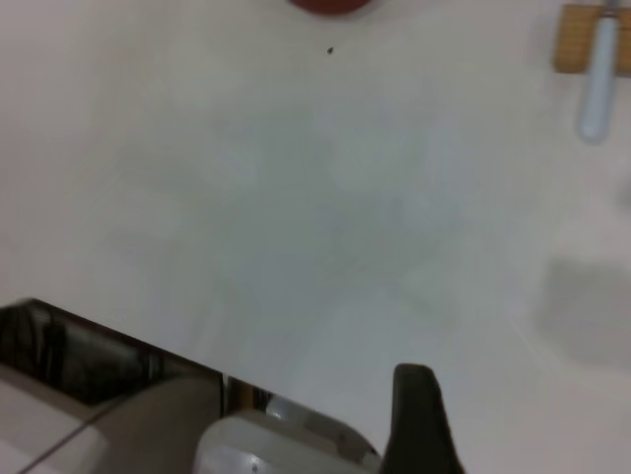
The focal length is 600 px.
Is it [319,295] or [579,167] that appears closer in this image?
[579,167]

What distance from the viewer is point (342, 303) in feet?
1.357

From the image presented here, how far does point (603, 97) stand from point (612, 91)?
0.116 feet

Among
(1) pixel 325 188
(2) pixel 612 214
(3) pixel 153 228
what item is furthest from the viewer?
(3) pixel 153 228

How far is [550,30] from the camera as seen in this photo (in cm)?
35.7

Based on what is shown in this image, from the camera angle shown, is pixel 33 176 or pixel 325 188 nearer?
pixel 325 188

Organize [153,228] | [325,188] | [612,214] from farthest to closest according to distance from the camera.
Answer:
[153,228], [325,188], [612,214]

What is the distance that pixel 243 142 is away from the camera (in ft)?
1.462

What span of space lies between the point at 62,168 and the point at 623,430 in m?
0.461

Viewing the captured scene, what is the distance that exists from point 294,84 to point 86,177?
0.203m

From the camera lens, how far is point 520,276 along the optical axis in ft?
1.193

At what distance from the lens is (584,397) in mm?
350

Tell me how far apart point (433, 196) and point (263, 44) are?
168mm

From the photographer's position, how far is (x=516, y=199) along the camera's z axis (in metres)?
0.365

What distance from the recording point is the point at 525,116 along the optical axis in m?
0.362

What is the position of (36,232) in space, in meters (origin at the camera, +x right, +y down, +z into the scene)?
(-0.241, -0.008, 0.534)

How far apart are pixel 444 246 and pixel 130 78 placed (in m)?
0.286

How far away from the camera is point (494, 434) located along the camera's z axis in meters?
0.372

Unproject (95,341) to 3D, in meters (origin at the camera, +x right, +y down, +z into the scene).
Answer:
(-0.180, 0.083, 0.506)

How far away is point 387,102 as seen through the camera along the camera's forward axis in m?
0.399

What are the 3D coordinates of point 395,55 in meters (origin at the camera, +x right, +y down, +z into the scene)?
(0.056, -0.123, 0.397)

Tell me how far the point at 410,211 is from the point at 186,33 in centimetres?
22.5

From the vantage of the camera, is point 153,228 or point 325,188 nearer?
point 325,188
